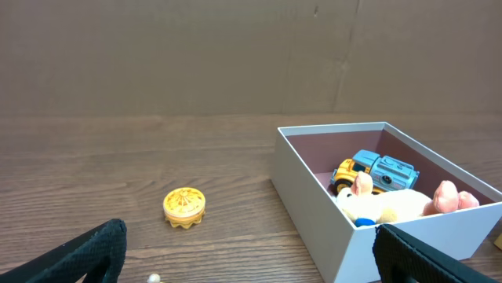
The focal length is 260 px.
- So in this shot, is the truck right or left of the yellow round toy?
= right
- To get to the yellow round toy in this view, which way must the plush animal slide, left or right?
= left
- Is the gripper opening of 90 millimeters wide enough to fit around the yellow round toy?
= Yes
